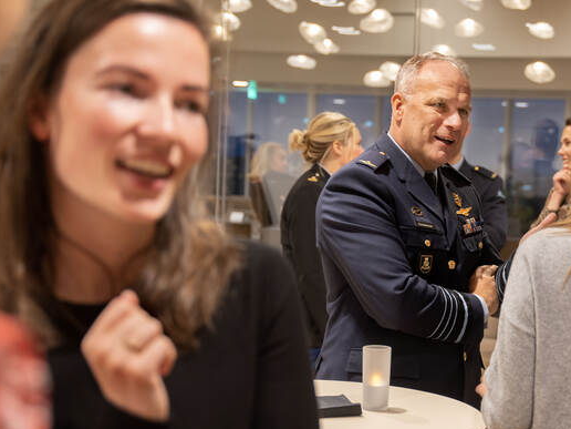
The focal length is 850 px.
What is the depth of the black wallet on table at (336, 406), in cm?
195.1
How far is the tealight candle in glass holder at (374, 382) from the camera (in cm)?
201.2
